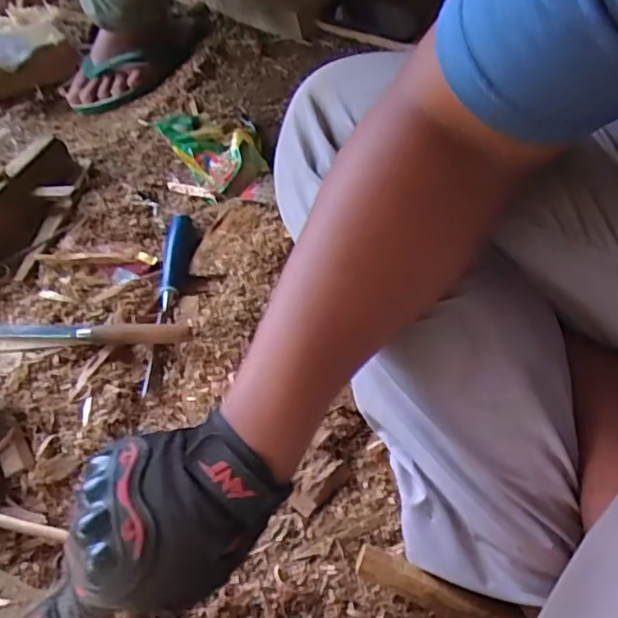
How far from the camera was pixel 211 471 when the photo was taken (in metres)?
0.318

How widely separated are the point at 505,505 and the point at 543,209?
190 mm

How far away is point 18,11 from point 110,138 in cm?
37.6

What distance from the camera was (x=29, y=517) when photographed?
47.4 cm

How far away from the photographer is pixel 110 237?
2.199 feet

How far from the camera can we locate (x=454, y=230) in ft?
1.179

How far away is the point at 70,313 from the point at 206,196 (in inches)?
8.51

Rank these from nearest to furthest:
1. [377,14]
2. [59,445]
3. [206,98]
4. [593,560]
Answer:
1. [593,560]
2. [59,445]
3. [206,98]
4. [377,14]

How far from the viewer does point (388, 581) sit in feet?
1.363

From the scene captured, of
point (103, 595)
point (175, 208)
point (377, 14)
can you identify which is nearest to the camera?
point (103, 595)

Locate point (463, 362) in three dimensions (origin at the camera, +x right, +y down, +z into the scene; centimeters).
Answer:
(9.7, 3.3, 37.1)

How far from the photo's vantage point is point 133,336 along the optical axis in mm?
559

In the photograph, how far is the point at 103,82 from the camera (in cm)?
90.1

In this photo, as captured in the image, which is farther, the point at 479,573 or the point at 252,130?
the point at 252,130

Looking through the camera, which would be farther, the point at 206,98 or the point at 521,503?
the point at 206,98

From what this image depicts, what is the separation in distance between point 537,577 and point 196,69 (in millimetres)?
829

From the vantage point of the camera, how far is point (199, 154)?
2.454 feet

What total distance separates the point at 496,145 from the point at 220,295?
34.5 centimetres

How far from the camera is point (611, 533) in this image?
1.109ft

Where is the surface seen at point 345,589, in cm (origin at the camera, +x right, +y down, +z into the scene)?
(2.6, 20.2, 42.3)

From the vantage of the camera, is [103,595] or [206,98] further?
[206,98]

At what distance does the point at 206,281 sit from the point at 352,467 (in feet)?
0.833

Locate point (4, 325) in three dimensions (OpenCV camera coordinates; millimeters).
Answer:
(-306, 16, 591)
